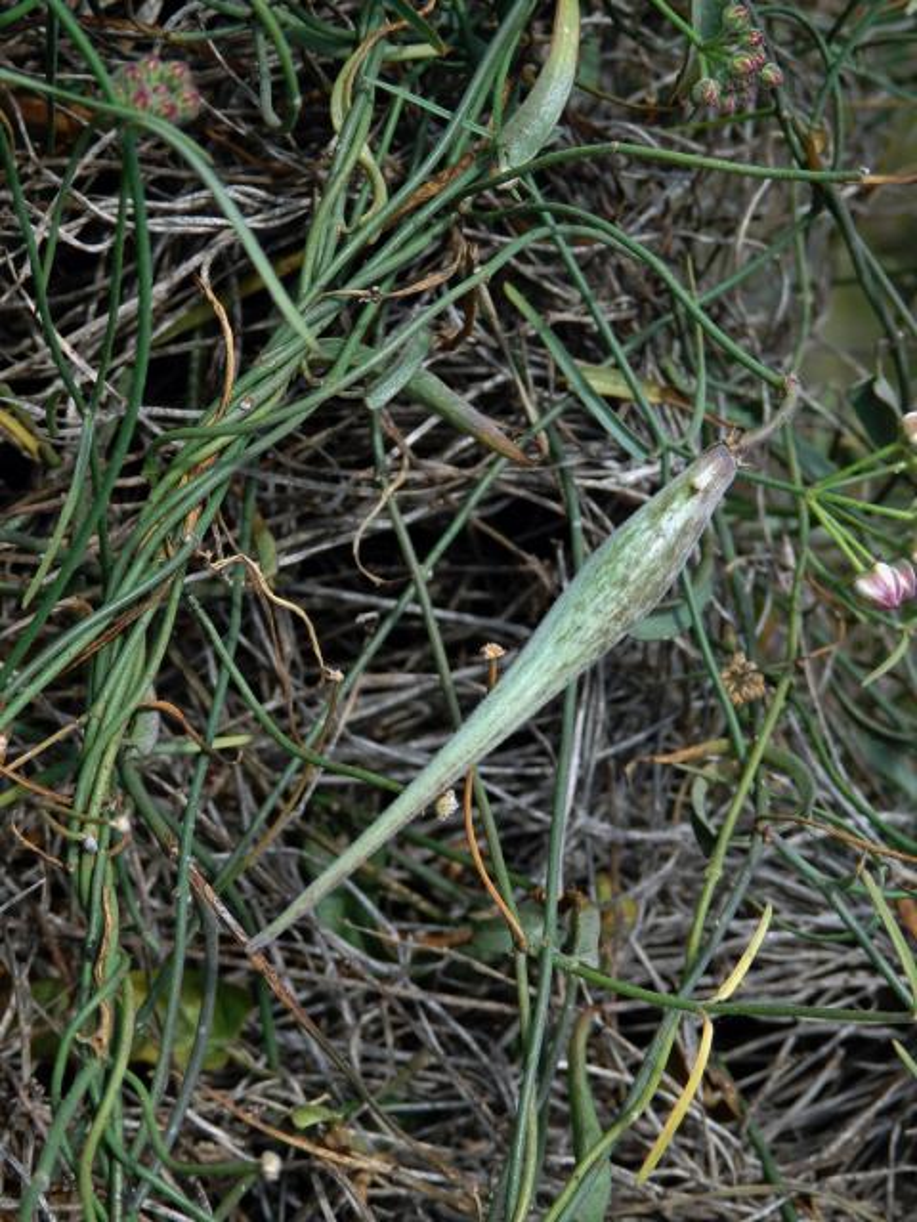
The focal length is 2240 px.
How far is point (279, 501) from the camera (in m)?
0.386
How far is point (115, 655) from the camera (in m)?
0.324
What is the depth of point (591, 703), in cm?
39.5
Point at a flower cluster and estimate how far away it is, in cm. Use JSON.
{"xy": [159, 88], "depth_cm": 29.8}
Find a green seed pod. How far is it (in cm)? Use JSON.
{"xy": [554, 652], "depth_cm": 31.6}
